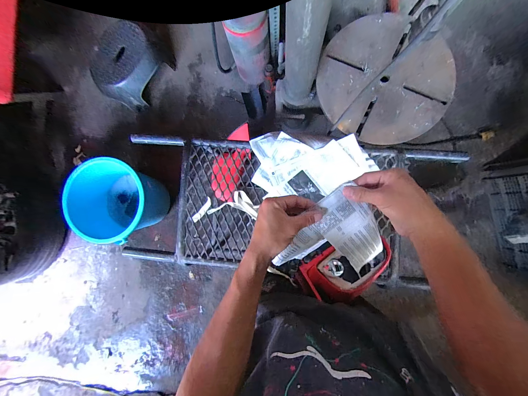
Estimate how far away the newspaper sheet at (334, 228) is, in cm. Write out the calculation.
Edges: (279, 253), (379, 253)
True size ≈ 16.4 cm
Size in pixels = 379 - 279 = 100 px
Focal length ≈ 230 px
Distance = focal length × true size / size in pixels = 230 × 16.4 / 100 = 37.7 cm
